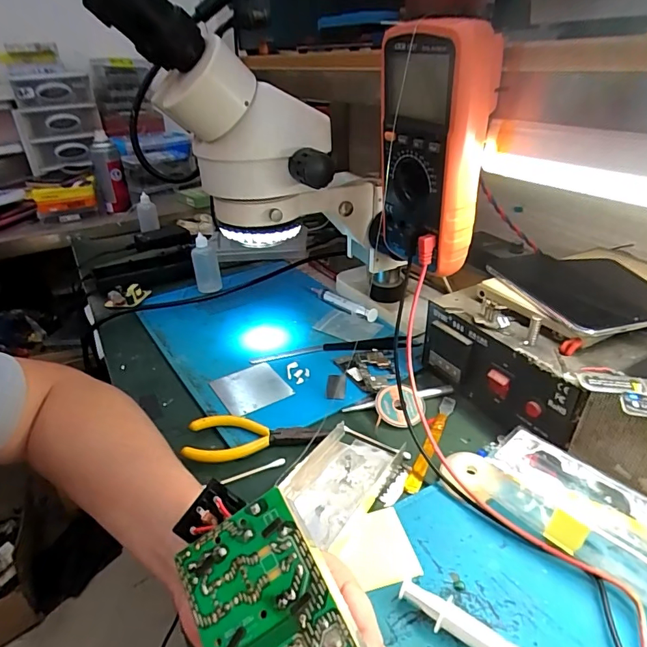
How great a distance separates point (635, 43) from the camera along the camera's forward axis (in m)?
0.244

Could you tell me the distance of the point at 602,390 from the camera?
311 millimetres

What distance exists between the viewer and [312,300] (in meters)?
0.623

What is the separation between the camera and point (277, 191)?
40.6 centimetres

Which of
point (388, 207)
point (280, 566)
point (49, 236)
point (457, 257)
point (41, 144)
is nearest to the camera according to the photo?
point (280, 566)

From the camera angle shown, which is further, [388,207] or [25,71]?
[25,71]

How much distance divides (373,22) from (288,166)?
21.7cm

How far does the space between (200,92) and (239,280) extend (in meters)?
0.356

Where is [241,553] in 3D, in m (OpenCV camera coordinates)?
(-0.036, 0.101, 0.197)

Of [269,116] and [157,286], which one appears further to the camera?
[157,286]

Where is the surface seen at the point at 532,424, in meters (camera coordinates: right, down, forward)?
(0.169, 0.082, 0.364)

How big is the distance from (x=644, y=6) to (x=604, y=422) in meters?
0.258

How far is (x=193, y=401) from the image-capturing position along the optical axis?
0.445 m

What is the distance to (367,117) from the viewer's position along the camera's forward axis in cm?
79.7

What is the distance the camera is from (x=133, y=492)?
0.971 feet

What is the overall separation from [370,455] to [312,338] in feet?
0.631

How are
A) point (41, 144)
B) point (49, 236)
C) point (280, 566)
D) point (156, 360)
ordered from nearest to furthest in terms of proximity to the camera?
1. point (280, 566)
2. point (156, 360)
3. point (49, 236)
4. point (41, 144)

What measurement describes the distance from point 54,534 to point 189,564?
49.74 inches

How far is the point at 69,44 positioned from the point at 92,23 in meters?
0.069

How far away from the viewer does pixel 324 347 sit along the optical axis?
51.9 centimetres

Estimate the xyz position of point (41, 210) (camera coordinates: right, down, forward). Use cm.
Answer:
(-52.7, -21.1, 84.1)

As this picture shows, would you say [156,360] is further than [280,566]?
Yes

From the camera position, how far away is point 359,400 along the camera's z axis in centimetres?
44.0
